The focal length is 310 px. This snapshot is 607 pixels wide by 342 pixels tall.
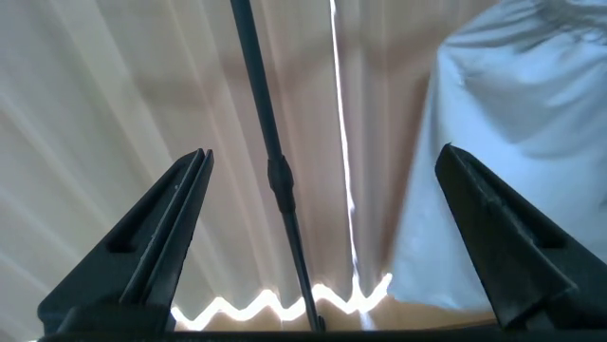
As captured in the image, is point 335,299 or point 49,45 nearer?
point 49,45

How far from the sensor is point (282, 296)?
113.1 cm

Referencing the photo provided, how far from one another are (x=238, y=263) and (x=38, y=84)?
0.725m

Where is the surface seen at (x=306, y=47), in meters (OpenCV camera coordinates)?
(0.013, -0.247, 0.620)

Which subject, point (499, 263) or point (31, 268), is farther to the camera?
point (31, 268)

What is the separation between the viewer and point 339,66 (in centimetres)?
65.3

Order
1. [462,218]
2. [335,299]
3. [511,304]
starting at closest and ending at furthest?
[511,304], [462,218], [335,299]

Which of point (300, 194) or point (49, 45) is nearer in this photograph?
point (49, 45)

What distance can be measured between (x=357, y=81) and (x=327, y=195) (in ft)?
1.046

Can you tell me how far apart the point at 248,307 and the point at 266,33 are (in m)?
1.018

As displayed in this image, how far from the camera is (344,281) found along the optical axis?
1093 millimetres

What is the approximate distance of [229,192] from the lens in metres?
0.846

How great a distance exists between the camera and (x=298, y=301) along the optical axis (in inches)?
46.31

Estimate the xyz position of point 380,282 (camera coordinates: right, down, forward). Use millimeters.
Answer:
(289, 405, 1104)

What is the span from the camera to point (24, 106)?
2.107 feet

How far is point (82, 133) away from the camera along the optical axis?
2.296 feet

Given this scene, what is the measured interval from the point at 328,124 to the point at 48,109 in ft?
2.006

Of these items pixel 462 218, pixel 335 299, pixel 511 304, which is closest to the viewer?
pixel 511 304

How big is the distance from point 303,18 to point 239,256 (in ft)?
2.456

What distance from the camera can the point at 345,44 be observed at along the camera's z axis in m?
0.625

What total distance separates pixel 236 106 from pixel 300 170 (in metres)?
0.226

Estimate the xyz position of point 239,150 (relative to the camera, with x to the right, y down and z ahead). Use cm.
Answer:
(-14.9, -4.8, 75.8)

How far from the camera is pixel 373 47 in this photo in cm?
63.0
